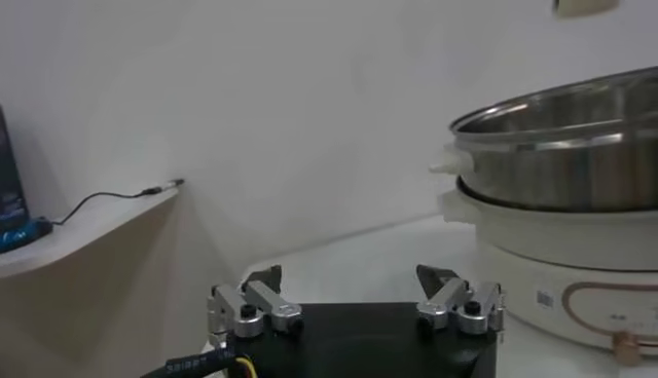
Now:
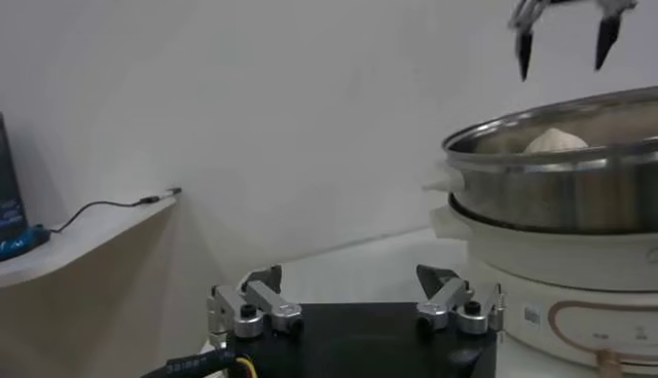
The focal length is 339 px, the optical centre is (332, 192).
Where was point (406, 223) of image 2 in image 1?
[411, 211]
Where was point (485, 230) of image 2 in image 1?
[495, 212]
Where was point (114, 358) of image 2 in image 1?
[120, 351]
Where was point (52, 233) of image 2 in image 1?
[55, 225]
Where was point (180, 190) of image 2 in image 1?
[183, 181]
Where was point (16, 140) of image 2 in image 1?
[17, 132]
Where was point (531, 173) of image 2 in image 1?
[542, 150]
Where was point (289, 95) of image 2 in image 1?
[290, 82]
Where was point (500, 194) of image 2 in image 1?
[510, 174]
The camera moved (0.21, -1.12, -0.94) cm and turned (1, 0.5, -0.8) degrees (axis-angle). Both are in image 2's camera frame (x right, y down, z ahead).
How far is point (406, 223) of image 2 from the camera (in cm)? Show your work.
Same point in image 1: (411, 211)
Lens distortion: small
Without the rotation = (411, 211) rotated by (-1, -0.5, 0.8) degrees = (408, 218)
Shift in y = 218 - 223 = -5 px, too small to triangulate
Estimated depth ≈ 73.0 cm
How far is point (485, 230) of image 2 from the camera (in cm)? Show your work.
Same point in image 1: (495, 212)
Lens distortion: small
Without the rotation = (495, 212) rotated by (-1, -0.5, 0.8) degrees = (491, 220)
Shift in y = 220 - 230 = -10 px
Pixels from centre = 220 - 192 = 28 px
Depth = (focal length × move down - pixels from centre × move ahead) / shift = (339 × (-1.12) - 28 × (-0.94)) / (-10) = (-379.68 - (-26.32)) / (-10) = -353.36 / (-10) = 35.3 cm
